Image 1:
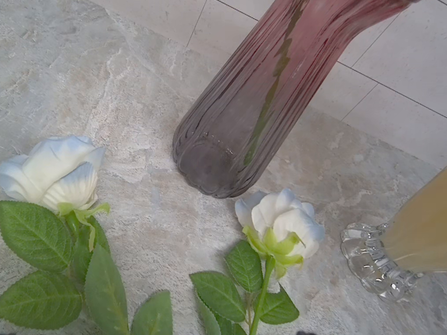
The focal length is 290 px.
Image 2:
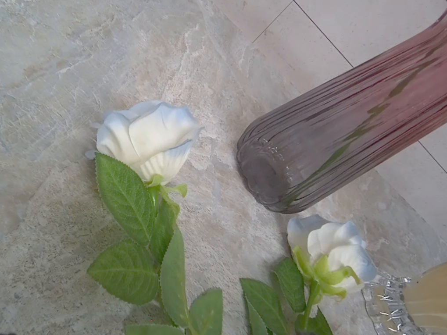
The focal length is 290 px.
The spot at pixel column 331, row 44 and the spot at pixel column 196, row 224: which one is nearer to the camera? the spot at pixel column 196, row 224
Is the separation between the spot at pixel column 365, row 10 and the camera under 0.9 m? yep
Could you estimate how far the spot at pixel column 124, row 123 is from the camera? 0.17 m
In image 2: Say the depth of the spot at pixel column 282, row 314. 0.26 m
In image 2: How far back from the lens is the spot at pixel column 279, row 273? 0.27 m
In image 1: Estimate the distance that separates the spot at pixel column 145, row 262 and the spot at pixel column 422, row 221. 0.26 m
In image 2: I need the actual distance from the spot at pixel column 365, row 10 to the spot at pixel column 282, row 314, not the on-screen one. 0.42 m
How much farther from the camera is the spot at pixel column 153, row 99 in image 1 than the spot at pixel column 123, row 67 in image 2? 0.10 m
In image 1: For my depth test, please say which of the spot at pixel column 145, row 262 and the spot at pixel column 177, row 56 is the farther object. the spot at pixel column 177, row 56
